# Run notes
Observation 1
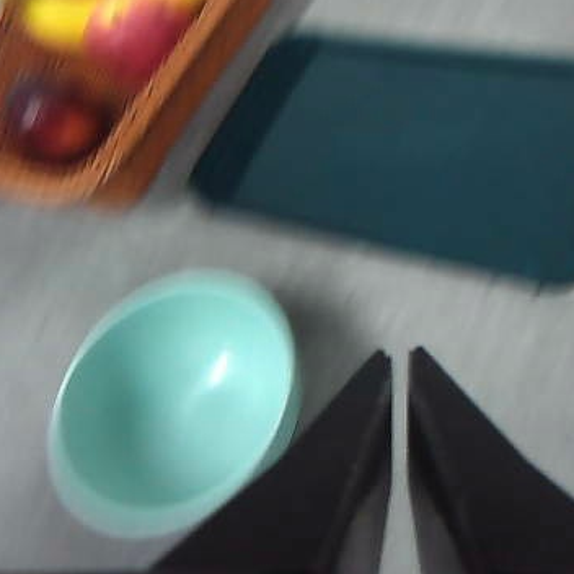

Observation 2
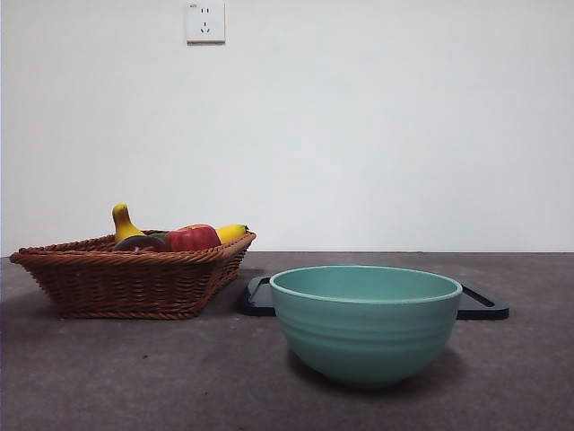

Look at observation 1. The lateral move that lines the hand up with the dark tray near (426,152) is 18 mm right.
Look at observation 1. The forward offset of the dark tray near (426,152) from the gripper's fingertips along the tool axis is 328 mm.
